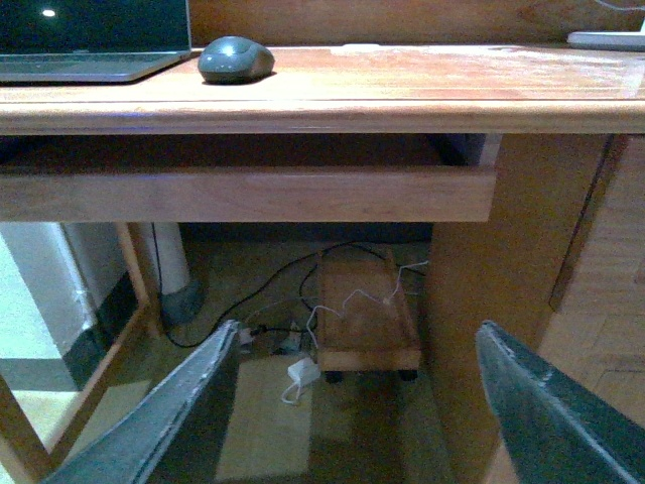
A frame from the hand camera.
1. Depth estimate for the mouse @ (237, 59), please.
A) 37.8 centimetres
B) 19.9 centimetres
A) 37.8 centimetres
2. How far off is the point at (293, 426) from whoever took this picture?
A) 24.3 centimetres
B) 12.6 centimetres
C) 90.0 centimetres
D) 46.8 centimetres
C) 90.0 centimetres
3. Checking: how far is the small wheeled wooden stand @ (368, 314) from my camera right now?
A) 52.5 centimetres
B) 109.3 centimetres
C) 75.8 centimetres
B) 109.3 centimetres
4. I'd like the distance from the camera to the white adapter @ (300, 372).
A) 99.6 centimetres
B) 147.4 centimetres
A) 99.6 centimetres
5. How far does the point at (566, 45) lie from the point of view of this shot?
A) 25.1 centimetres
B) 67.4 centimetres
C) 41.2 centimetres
B) 67.4 centimetres
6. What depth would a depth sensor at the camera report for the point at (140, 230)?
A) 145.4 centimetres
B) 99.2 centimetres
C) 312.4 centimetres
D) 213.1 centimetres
B) 99.2 centimetres
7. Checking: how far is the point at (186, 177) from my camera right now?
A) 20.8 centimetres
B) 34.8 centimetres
B) 34.8 centimetres
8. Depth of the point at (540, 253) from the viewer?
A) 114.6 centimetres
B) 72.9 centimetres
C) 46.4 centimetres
C) 46.4 centimetres
